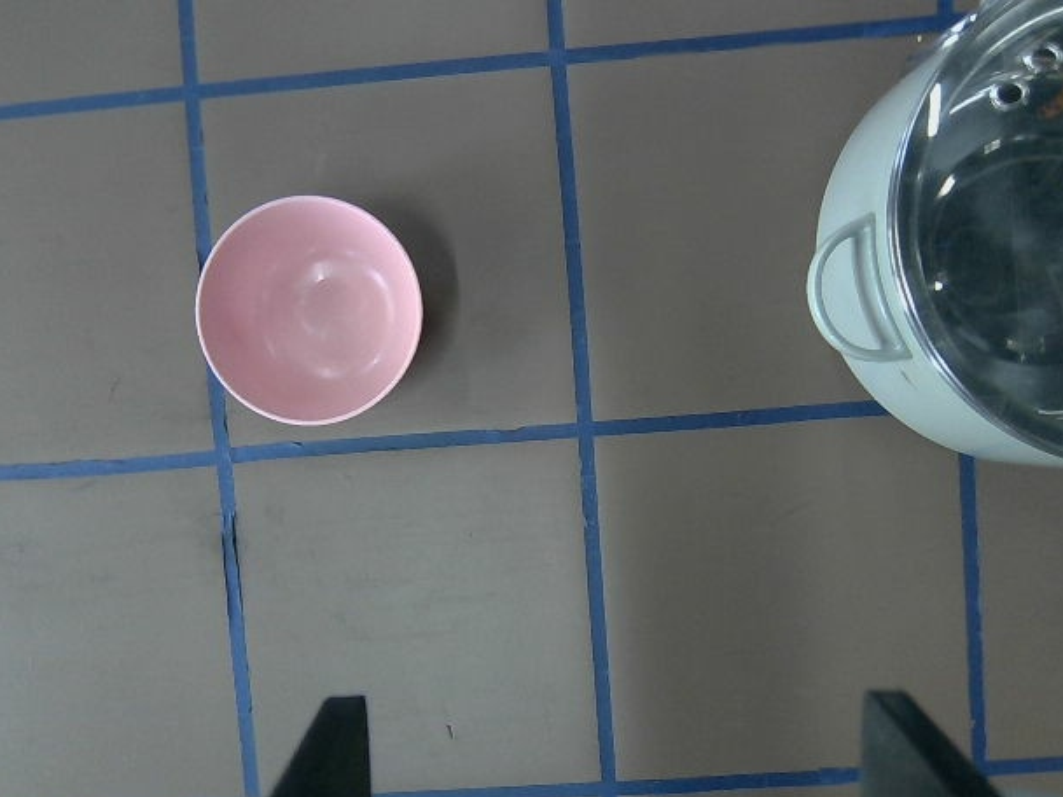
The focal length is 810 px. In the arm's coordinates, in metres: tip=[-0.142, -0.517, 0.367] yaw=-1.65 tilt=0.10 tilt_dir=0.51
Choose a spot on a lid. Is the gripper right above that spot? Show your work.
Lid: pixel (999, 170)
Spot straight below the gripper: (597, 495)
Gap right in the image ≈ 0.234 m
Gap up in the image ≈ 0.192 m
Image right, in the arm's axes = (cos(yaw), sin(yaw)) = (cos(-1.65), sin(-1.65)) = (-0.079, -0.997)
Image up, in the arm's axes = (-sin(yaw), cos(yaw)) = (0.997, -0.079)
Move = gap right · image right + gap up · image up = 0.234 · (-0.079, -0.997) + 0.192 · (0.997, -0.079) = (0.173, -0.248) m
Target = tip + move = (-0.142, -0.517) + (0.173, -0.248) = (0.031, -0.765) m
Length of the move = √(0.173² + (-0.248)²) = 0.302 m
Lined up (within 0.02 m)? 0.302 ≥ 0.02, so no
